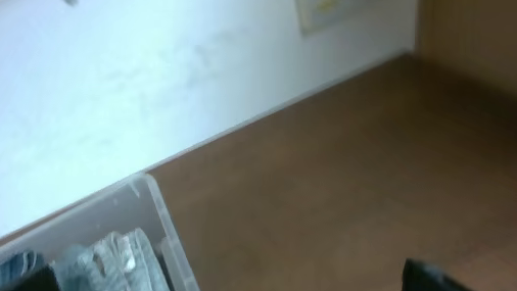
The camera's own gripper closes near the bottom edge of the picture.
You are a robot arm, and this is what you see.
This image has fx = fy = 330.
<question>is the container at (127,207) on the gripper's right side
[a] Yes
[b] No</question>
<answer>[b]</answer>
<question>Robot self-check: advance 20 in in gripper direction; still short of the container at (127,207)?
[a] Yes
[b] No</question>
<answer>[b]</answer>
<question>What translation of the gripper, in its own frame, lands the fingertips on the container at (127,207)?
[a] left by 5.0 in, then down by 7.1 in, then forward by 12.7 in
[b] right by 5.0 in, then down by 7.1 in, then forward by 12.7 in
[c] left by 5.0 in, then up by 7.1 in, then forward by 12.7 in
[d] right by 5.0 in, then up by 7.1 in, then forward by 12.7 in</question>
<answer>[a]</answer>
